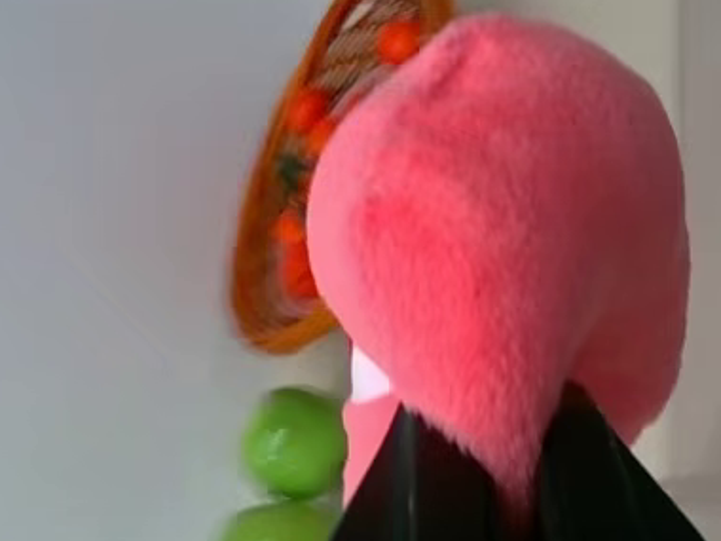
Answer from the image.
Please report the distance between the lens and the surface at 420,298. Report lengths in centimeters. Round it. Format: JSON
Answer:
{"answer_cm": 7}
is the surface at 342,95 closer than 26 centimetres to the camera
Format: JSON
Answer:
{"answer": false}
I want to know how far the surface at 458,295 is from the camera. Report lengths in centimeters. Round it. Format: JSON
Answer:
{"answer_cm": 7}
The surface at 315,86 is how far from the camera? Report lengths in centimeters. Round it. Format: JSON
Answer:
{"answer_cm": 57}
